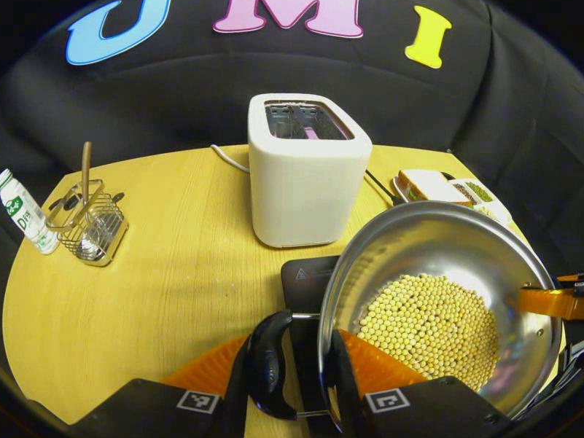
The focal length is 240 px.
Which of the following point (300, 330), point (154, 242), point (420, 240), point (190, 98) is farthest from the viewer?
point (190, 98)

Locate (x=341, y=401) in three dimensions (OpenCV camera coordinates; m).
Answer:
(0.021, 0.087, 0.068)

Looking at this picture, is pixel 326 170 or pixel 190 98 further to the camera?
pixel 190 98

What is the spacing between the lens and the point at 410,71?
1.524ft

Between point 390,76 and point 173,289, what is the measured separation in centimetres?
71.5

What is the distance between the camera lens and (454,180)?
0.417 metres

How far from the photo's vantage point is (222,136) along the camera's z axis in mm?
576

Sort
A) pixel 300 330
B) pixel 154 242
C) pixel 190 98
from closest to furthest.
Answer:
pixel 300 330 → pixel 154 242 → pixel 190 98

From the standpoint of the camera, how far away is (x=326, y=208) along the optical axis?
0.841ft

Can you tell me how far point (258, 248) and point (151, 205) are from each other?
8.86 inches

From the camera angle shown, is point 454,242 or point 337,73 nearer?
point 454,242

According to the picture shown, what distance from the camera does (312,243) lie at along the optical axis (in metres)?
0.305

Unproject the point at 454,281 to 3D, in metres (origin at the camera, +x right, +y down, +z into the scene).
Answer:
(0.191, 0.080, 0.215)

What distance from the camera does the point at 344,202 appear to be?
0.832 feet

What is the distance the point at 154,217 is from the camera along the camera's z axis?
0.340 m

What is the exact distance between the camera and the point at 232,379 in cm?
7.9

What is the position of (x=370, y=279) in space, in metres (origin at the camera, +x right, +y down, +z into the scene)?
(0.072, 0.063, 0.200)

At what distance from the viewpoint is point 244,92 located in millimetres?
491

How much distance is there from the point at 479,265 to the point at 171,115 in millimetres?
700

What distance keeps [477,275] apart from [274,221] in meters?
0.261

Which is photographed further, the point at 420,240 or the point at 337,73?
the point at 337,73

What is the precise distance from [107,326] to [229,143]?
56.2cm

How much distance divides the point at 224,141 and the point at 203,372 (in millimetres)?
618
